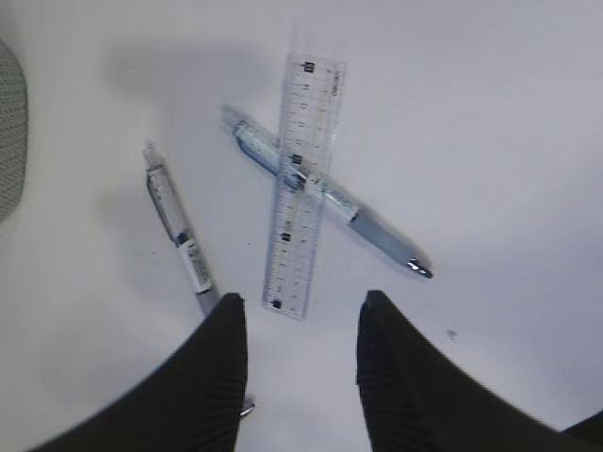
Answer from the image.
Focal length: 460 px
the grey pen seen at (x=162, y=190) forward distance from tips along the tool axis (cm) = 17
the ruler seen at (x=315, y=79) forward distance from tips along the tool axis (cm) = 16
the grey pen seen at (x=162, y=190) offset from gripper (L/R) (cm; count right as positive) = -8
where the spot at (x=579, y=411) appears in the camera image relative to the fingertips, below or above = below
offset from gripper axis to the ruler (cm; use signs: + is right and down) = +1, -3
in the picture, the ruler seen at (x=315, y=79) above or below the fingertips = above
